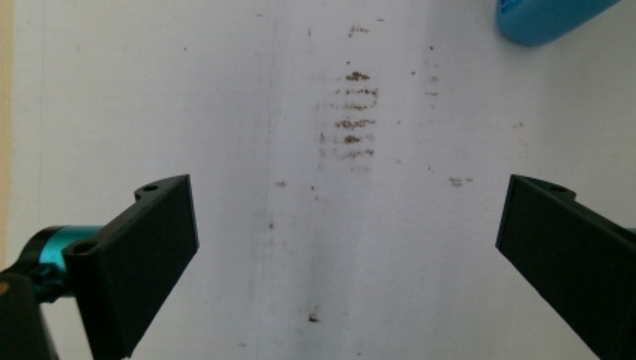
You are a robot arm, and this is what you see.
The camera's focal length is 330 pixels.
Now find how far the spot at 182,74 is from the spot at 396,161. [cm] 17 cm
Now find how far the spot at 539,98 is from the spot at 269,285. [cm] 23 cm
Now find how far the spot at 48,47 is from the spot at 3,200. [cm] 12 cm
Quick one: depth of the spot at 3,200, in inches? 10 in
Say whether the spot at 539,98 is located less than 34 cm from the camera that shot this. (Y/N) Y
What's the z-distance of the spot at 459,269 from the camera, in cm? 23 cm
